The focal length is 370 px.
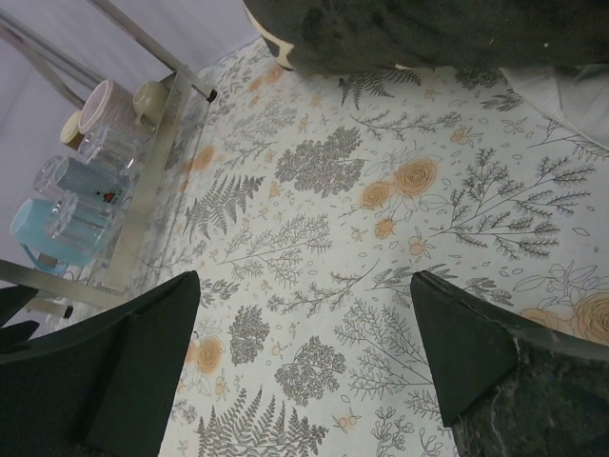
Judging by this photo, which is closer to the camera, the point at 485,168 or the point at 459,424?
the point at 459,424

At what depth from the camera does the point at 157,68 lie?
0.804 metres

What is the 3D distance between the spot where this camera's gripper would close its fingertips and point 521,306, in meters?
0.181

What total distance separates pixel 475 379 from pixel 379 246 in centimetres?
24.5

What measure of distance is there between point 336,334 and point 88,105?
1.925 feet

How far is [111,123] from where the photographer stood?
0.542 metres

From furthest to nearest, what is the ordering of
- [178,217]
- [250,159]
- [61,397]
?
[178,217] > [250,159] > [61,397]

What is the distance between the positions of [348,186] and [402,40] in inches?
5.84

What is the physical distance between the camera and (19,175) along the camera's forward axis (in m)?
0.741

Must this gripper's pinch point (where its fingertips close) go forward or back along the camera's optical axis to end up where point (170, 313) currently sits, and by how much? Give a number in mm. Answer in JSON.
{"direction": "back", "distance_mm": 31}

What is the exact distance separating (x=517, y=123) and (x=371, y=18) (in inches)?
5.76

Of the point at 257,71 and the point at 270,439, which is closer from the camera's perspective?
the point at 270,439

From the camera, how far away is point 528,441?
0.074 m

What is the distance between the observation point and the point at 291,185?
17.35 inches

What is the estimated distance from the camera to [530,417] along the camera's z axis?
7.2 centimetres

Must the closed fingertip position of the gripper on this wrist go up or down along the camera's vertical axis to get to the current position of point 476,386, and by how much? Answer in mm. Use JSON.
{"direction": "down", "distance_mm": 21}

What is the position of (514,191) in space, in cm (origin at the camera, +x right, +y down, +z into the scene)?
(15.9, -3.2, 28.4)

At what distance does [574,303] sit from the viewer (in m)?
0.234

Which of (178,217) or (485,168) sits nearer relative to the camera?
(485,168)

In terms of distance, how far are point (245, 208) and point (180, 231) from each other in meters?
0.131

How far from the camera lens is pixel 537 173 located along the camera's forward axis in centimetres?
27.9

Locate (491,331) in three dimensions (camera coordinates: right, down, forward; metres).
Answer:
(0.043, 0.023, 0.087)

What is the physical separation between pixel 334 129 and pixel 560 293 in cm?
28.5

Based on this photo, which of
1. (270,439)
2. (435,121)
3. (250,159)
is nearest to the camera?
(270,439)

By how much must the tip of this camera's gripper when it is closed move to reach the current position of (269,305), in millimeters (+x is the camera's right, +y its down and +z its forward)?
(-39, 57, 239)

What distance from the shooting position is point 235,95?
0.612m

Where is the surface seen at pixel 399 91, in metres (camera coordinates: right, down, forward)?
(0.098, -0.151, 0.397)
